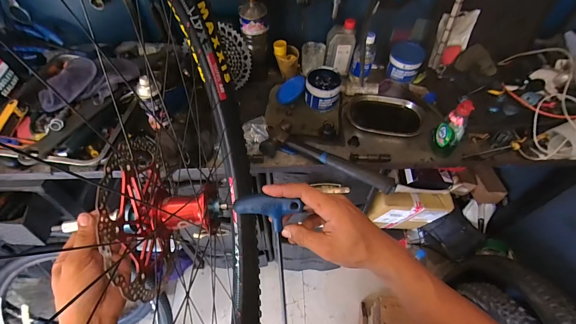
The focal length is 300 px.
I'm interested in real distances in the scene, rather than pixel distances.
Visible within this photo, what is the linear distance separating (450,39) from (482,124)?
0.264 metres

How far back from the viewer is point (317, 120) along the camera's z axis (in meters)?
0.860

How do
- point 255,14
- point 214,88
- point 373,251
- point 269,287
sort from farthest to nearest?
point 269,287
point 255,14
point 214,88
point 373,251

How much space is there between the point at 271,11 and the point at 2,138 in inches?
28.60

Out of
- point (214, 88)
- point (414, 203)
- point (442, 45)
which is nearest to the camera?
point (214, 88)

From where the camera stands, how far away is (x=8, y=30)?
2.609ft

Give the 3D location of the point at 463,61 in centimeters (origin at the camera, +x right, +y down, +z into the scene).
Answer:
(53.7, -30.9, 90.8)

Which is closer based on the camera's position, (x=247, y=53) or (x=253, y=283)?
(x=253, y=283)

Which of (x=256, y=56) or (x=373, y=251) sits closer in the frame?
(x=373, y=251)

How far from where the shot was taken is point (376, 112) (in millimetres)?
1138

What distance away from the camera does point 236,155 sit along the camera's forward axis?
0.677 metres

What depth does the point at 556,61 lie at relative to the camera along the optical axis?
2.956 ft

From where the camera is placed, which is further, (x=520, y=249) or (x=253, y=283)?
(x=520, y=249)

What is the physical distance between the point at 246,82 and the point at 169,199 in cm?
62.9

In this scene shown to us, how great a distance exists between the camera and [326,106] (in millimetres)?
858

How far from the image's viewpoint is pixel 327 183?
0.859 meters

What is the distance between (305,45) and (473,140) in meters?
0.562

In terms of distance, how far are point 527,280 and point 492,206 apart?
0.422 meters

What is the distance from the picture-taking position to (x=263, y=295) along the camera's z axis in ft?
4.440

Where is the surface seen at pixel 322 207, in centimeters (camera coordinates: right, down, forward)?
(3.9, 5.2, 33.9)

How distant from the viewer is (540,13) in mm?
878

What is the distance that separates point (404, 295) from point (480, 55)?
848 millimetres

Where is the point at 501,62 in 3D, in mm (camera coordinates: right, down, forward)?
(670, -312, 931)
